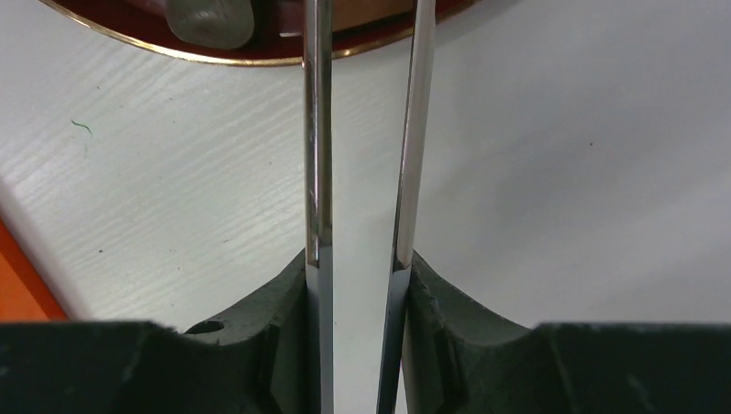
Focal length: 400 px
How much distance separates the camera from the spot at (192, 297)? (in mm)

The spot at (192, 297) sits about 217 millimeters away.

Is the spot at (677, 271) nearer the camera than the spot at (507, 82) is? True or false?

false

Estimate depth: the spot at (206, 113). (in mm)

I'd say 180 millimeters.

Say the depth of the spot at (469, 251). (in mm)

Its depth is about 196 millimeters.

